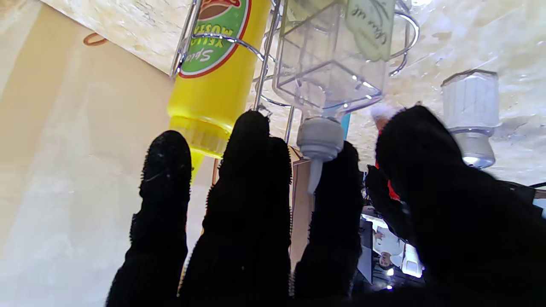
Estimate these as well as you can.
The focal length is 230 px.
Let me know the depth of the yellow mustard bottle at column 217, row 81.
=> About 5.1 in.
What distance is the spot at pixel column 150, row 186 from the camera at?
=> About 3.6 in.
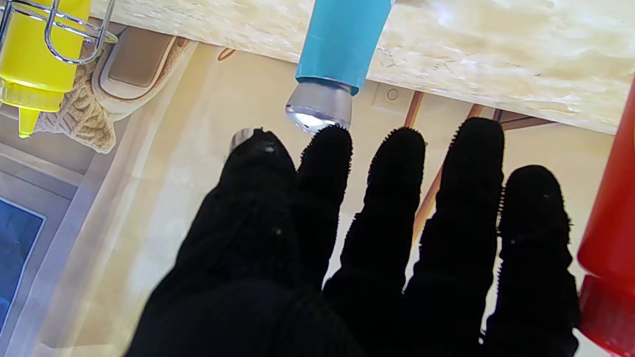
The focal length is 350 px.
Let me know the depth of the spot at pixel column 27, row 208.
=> About 21.5 in.
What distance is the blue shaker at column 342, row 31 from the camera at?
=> About 7.0 in.
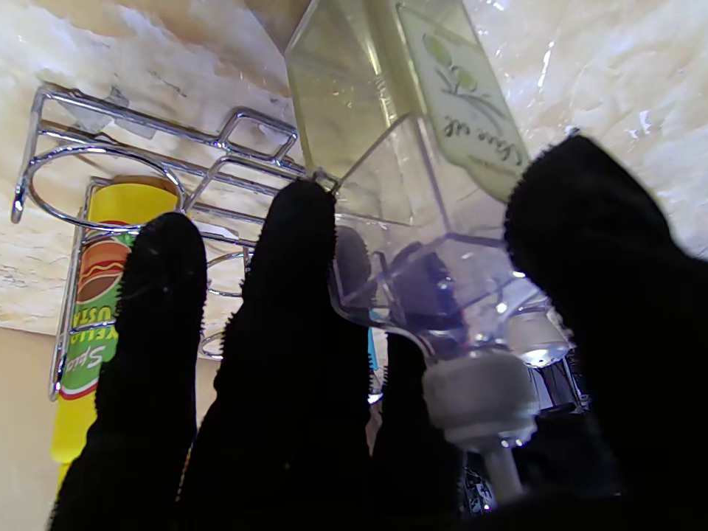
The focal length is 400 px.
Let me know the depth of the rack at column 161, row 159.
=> About 6.7 in.
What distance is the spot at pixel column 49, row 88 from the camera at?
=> About 5.3 in.
